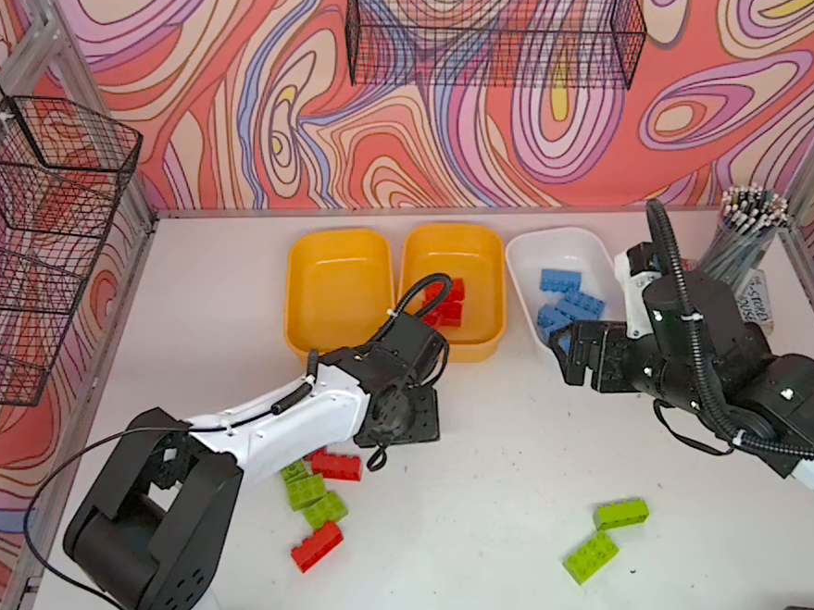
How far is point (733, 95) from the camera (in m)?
1.122
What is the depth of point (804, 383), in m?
0.514
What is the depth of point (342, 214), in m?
1.297
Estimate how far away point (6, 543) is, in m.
0.869
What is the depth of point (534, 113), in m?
1.144
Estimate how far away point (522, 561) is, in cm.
84.7
